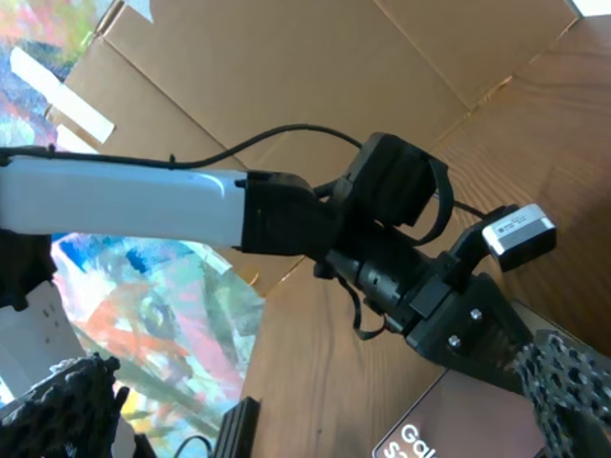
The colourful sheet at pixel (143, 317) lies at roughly 106 centimetres from the camera.
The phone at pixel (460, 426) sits 32 centimetres from the camera.
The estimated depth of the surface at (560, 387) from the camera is 8 centimetres.
